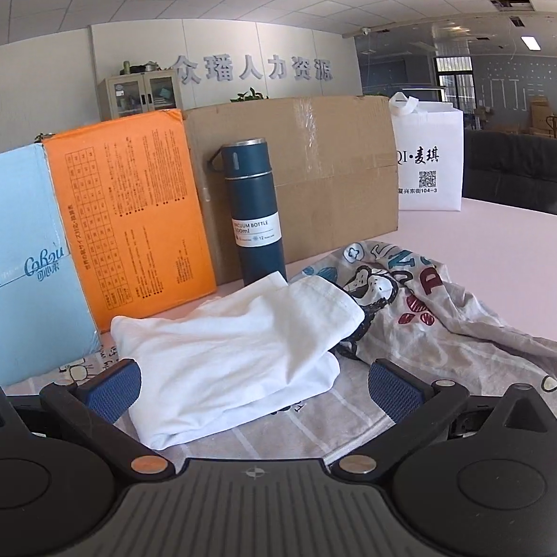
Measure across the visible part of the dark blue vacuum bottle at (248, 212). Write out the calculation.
Physical size ~ 6.6 cm
Endpoints: (230, 216), (277, 207)
Size in the image = sqrt((277 - 230)**2 + (216 - 207)**2) = 48 px
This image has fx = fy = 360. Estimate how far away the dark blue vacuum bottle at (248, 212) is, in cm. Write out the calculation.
Depth = focal length * physical size / size in the image = 360 * 6.6 / 48 = 49.5 cm
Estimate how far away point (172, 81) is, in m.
3.531
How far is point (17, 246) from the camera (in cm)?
33.8
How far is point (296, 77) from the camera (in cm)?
483.7
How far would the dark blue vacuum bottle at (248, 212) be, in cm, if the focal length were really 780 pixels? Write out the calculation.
Depth = focal length * physical size / size in the image = 780 * 6.6 / 48 = 107.2 cm
